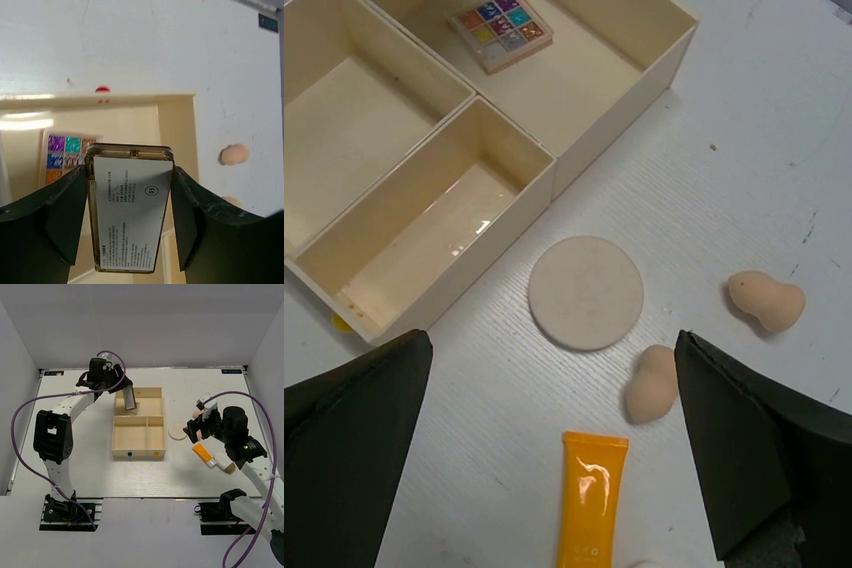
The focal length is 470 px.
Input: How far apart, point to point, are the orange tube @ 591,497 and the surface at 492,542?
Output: 0.073 m
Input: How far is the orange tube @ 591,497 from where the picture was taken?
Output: 0.311 m
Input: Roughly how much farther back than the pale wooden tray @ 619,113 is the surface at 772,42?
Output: 0.096 m
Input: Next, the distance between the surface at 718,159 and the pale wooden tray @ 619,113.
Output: 0.109 m
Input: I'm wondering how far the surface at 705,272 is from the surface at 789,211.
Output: 0.100 m
